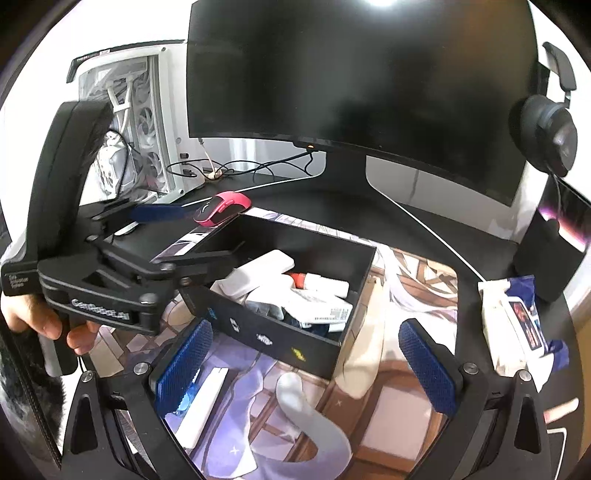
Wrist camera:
Input: Which is closer to where the photo was taken from, the small white carton at 325,308 or the red cap at 298,280?
Output: small white carton
Input: Which is closer to where the photo was taken from, the white power bank at 259,271 or the red mouse at 222,209?
Output: white power bank
Input: Which is closer to where the photo was taken from, pixel 296,67 or the black open box at 281,332?
Output: black open box at 281,332
Input: Which is closer to where the photo was taken from, pixel 324,198 or pixel 140,335?
Output: pixel 140,335
Input: Which is closer to where the photo was taken from, pixel 443,125 or pixel 120,172?
Output: pixel 443,125
Input: Which is closer to where the photo was taken from, pixel 317,196 or pixel 224,343?
Output: pixel 224,343
